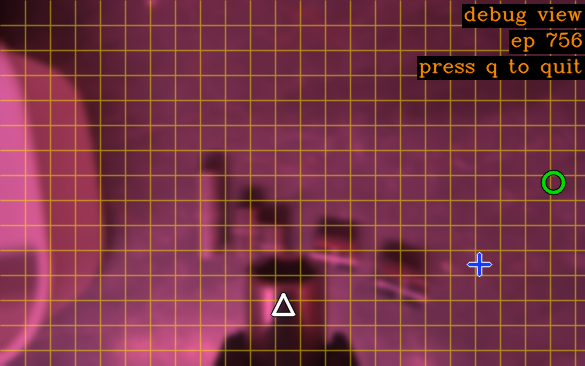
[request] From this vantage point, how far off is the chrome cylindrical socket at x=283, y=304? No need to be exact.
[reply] About 8 cm from the camera.
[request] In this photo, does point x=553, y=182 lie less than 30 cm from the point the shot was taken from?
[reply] yes
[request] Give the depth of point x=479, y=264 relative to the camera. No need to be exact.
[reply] About 21 cm.
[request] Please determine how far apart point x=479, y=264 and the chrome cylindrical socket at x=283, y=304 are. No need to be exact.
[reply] 17 cm or so.
